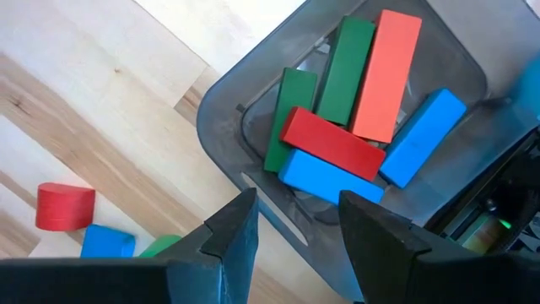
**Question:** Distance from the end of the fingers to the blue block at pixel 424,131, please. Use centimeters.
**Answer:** About 13.5 cm

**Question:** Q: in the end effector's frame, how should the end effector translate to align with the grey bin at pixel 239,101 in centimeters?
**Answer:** Left by 3.7 cm and up by 1.9 cm

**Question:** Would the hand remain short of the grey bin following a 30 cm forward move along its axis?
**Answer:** No

